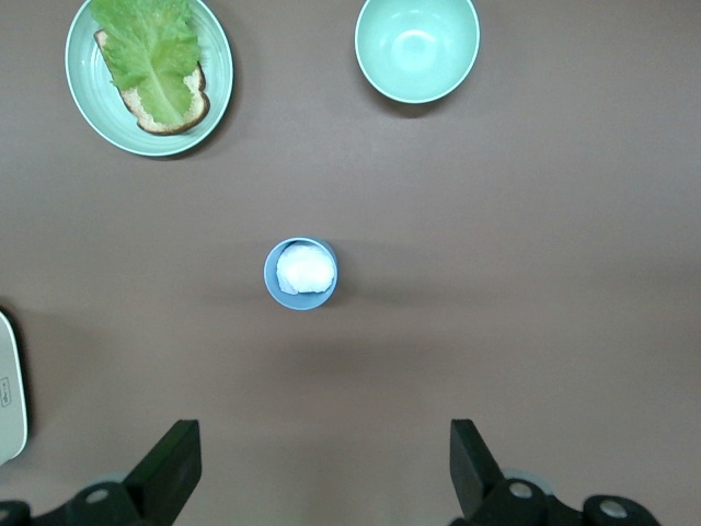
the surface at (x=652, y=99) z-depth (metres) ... 0.518
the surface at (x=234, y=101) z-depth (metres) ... 0.531
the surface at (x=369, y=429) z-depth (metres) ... 0.601
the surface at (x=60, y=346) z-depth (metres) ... 0.593
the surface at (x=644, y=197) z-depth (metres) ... 0.538
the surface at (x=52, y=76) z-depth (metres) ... 0.531
